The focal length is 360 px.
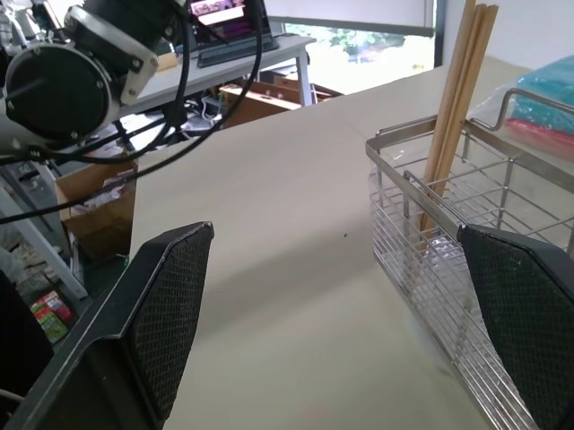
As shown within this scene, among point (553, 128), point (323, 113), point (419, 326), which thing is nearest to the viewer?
point (419, 326)

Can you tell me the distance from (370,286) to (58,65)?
1.032 ft

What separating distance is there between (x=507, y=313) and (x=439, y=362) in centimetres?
23.2

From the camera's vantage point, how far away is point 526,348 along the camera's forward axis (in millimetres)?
72

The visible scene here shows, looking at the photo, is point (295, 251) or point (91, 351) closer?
point (91, 351)

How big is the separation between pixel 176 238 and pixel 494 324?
7.8 cm

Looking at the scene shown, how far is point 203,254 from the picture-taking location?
0.311 feet

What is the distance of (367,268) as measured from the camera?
36.9cm

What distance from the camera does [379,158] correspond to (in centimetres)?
26.7

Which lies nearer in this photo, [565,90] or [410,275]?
[410,275]

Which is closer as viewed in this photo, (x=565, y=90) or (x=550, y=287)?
(x=550, y=287)

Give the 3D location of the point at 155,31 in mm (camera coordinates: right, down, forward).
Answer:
(-94, -136, 260)

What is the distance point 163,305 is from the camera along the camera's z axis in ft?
0.223

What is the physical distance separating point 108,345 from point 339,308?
0.986ft

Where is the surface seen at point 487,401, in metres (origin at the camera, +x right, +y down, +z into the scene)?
(0.142, 0.129, 0.241)

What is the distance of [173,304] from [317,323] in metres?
0.274

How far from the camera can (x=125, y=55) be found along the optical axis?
0.254m

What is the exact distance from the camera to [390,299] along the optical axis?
334 millimetres

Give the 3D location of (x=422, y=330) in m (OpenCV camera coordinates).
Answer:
(0.121, 0.099, 0.302)

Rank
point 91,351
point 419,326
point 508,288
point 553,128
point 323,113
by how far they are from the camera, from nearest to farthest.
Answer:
point 91,351 < point 508,288 < point 419,326 < point 553,128 < point 323,113

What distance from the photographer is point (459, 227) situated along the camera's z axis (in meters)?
0.102

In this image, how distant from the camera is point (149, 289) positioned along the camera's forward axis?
6.4cm

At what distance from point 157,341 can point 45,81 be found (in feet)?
0.796
